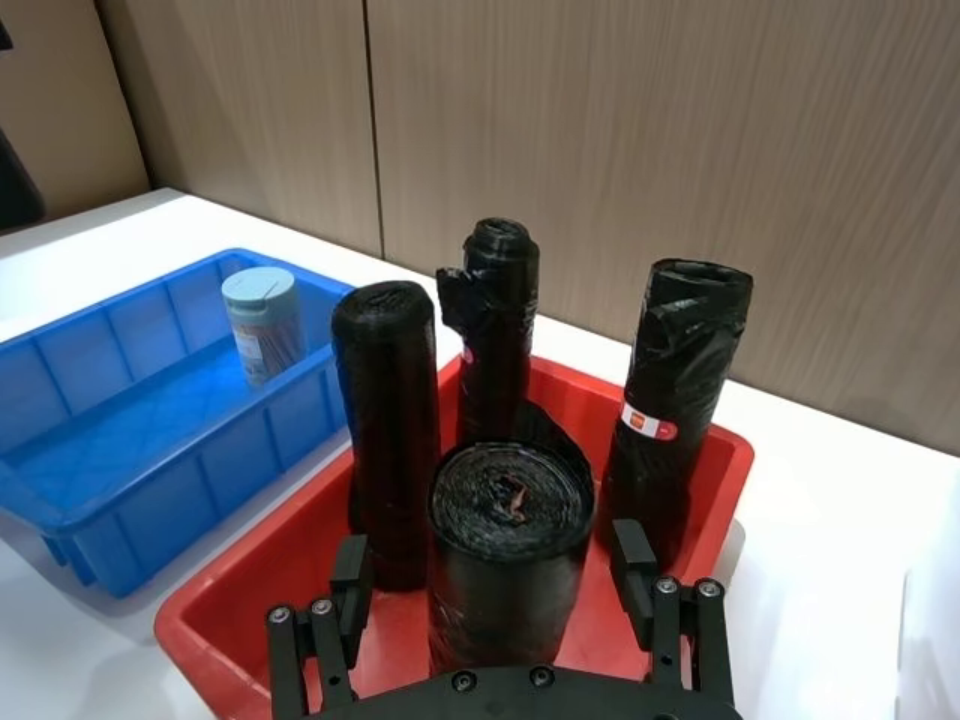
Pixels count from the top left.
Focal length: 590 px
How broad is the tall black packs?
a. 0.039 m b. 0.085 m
a
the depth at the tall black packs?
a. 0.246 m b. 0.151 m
a
